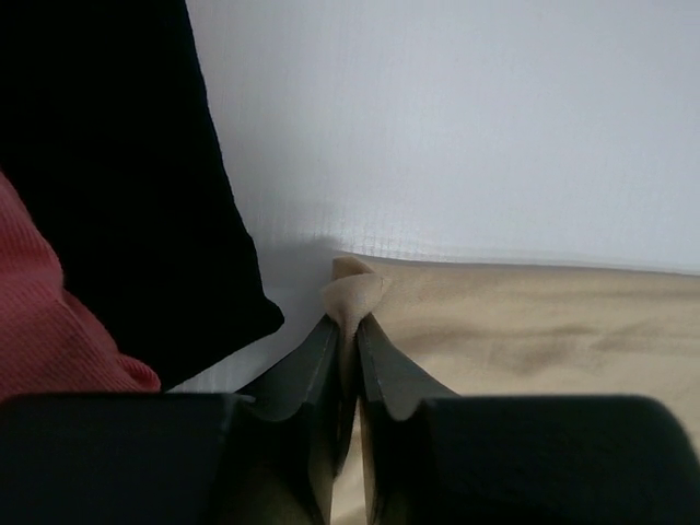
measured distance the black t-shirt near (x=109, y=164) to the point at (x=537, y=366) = 17.2 cm
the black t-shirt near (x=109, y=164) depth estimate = 10.6 cm
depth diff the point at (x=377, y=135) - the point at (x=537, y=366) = -2.9 cm
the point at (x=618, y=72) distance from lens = 17.4 cm
